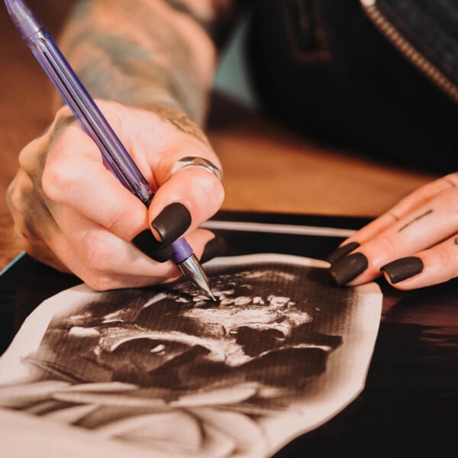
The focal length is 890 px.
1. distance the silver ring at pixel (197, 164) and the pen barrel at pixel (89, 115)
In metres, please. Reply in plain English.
The segment joining the silver ring at pixel (197, 164) and the pen barrel at pixel (89, 115) has a length of 0.05 m.
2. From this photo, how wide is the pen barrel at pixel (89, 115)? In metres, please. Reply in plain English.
For the pen barrel at pixel (89, 115), the width is 0.01 m.
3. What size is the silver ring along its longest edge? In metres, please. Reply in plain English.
Measured end to end, the silver ring is approximately 0.02 m.
